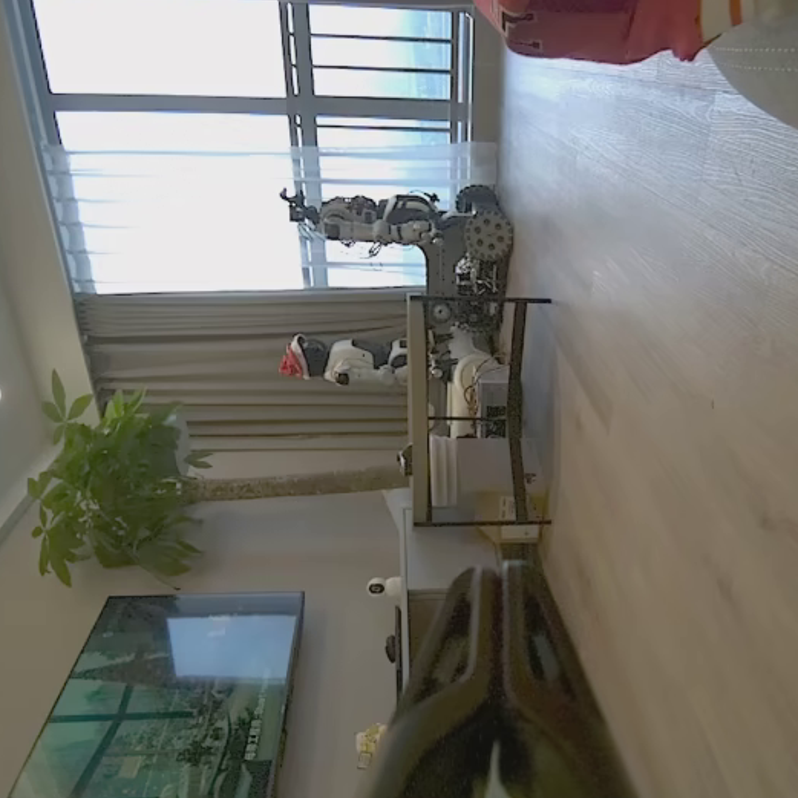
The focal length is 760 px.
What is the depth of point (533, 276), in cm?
285.8
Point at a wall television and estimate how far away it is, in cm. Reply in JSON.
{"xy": [144, 743], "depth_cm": 264.6}
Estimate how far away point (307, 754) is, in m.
2.584
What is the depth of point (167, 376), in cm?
405.1
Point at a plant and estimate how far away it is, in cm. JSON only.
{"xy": [112, 481], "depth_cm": 361.9}
